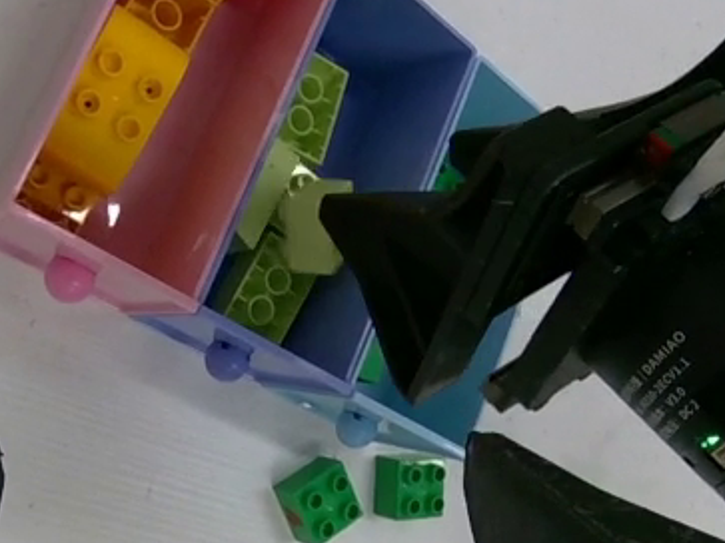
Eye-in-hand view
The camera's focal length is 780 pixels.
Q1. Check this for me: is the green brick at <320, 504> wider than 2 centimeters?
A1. yes

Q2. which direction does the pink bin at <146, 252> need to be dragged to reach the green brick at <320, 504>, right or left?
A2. right

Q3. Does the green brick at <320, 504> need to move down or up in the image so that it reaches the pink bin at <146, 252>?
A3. up

